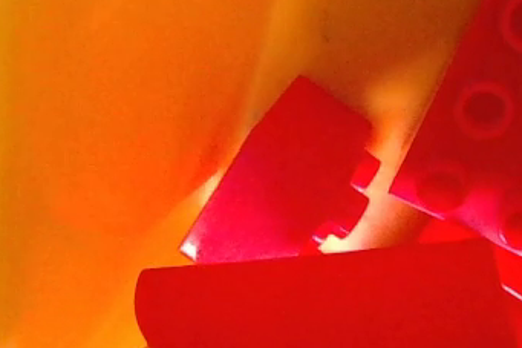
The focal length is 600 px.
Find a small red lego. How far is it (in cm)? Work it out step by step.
Pixel: (288, 193)
Endpoints: (234, 159), (349, 230)
Size in pixels = sqrt((349 - 234)**2 + (230 - 159)**2) = 135 px
True size ~ 2.6 cm
Depth = focal length * true size / size in pixels = 600 * 2.6 / 135 = 11.6 cm
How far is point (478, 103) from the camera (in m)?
0.109
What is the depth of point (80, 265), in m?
0.085
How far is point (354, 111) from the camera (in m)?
0.124
